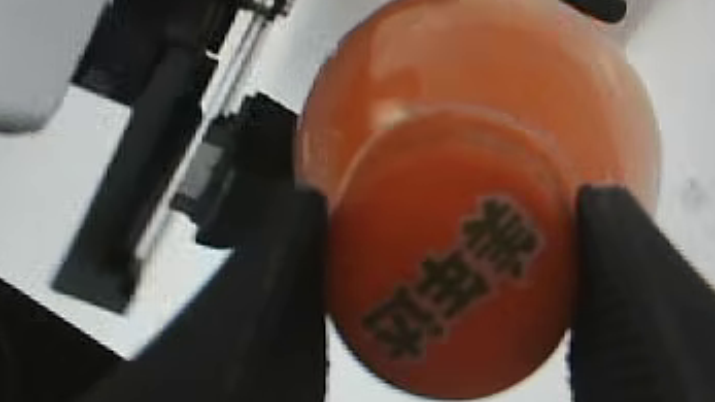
Q1. Self-check: in my camera frame, up or down to aim at the bottle?
A1. Up

Q2. Exercise: find the lateral displacement from the fingertips to the bottle.
A2. Right: 1 mm

